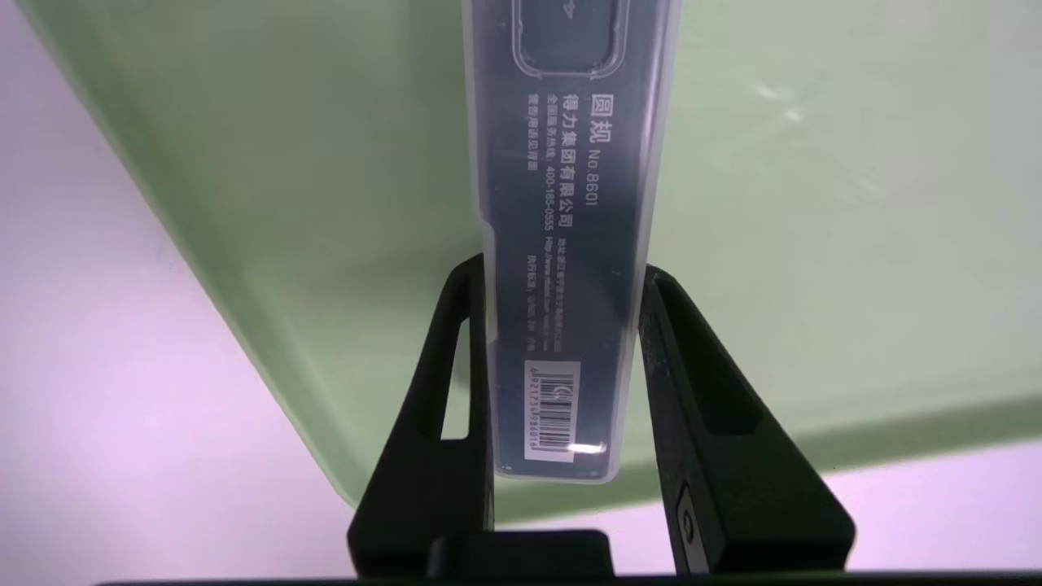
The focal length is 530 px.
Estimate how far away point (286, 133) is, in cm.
13.0
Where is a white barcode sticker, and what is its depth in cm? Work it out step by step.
Location: (553, 408)
Endpoints: (525, 411), (577, 411)
Span in the image = 577 − 525 = 52 px
True span ≈ 1.5 cm
Distance from the camera = focal length × true span ÷ span in the image = 530 × 1.5 ÷ 52 = 15.3 cm
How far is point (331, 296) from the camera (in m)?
0.15
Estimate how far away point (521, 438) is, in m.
0.16
